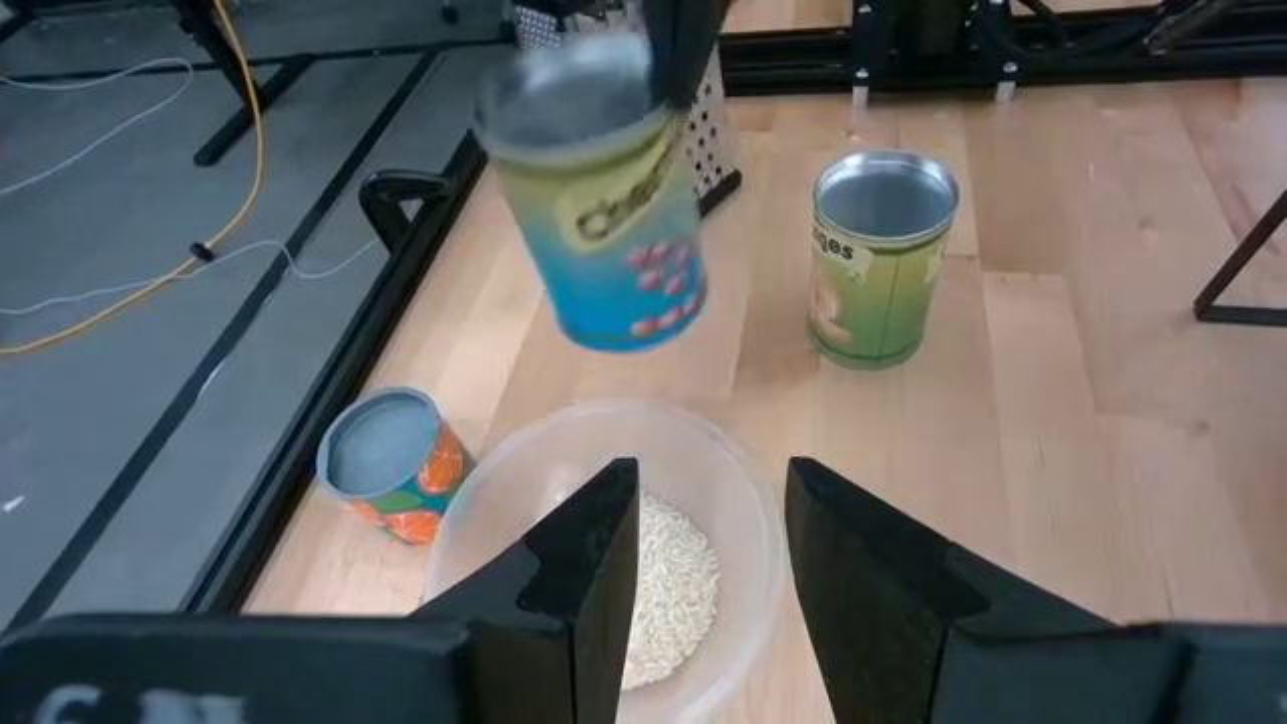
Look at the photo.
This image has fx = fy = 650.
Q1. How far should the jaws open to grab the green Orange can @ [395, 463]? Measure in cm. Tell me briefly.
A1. About 7.2 centimetres.

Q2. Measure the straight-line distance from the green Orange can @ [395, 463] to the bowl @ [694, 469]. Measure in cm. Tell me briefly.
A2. Roughly 14.8 centimetres in a straight line.

